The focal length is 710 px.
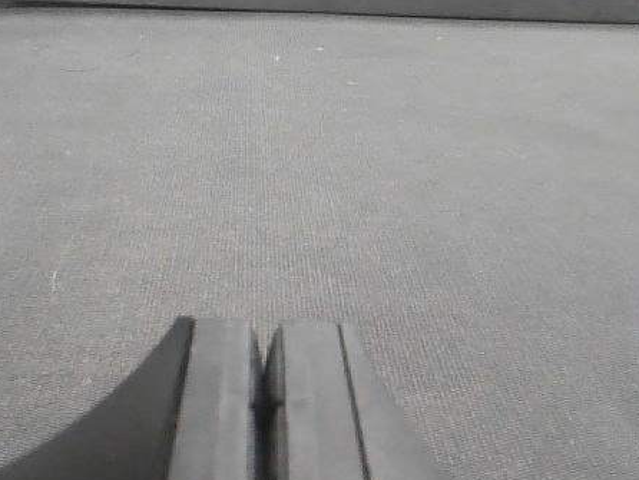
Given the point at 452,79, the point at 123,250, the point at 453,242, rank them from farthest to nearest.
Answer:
the point at 452,79
the point at 453,242
the point at 123,250

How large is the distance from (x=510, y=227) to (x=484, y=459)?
0.203 meters

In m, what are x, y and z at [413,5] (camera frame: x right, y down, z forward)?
(0.127, -0.320, 0.973)

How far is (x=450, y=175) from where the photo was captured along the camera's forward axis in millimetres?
505

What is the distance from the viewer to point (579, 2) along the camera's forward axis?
3.283 feet

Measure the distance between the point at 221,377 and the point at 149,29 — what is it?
805 millimetres

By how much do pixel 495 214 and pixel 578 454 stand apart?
20.0 cm

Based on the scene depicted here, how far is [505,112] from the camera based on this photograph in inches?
24.85

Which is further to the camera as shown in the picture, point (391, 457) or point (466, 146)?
point (466, 146)

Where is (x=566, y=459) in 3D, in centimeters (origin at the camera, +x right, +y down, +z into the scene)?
(9.2, 8.2, 28.1)

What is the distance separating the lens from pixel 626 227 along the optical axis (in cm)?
45.5

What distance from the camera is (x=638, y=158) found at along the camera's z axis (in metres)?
0.561

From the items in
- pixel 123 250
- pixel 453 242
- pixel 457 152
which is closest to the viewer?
pixel 123 250

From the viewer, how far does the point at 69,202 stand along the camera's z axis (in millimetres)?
424

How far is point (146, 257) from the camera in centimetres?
37.3

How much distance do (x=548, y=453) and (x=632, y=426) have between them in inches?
1.69

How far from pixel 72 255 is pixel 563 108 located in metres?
0.467

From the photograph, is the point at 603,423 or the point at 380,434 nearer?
the point at 380,434

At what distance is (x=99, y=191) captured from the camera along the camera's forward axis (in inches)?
17.36

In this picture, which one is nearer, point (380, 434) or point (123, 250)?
point (380, 434)

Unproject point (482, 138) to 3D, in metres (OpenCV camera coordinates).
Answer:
(0.128, -0.081, 0.573)

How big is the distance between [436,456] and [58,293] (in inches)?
7.44

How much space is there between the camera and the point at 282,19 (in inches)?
36.38
